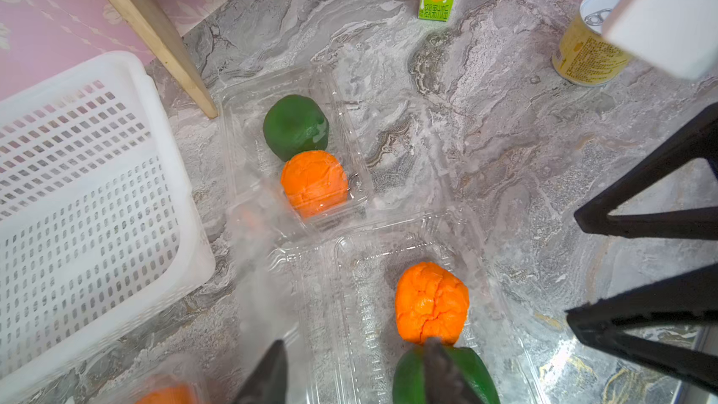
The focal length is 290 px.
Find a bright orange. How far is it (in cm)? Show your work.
Location: (430, 294)
Edge pixels: (395, 302), (469, 303)
Size in the image = sqrt((469 - 395)**2 + (303 - 302)**2) = 74 px
Physical size ~ 5.9 cm
Depth = focal length * physical size / size in the image = 290 * 5.9 / 74 = 23.1 cm
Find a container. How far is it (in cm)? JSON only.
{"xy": [80, 246], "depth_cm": 32.6}
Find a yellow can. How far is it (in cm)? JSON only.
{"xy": [588, 61], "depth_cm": 32.1}
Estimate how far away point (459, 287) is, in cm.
23.2
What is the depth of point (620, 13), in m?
0.09
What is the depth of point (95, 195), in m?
0.35
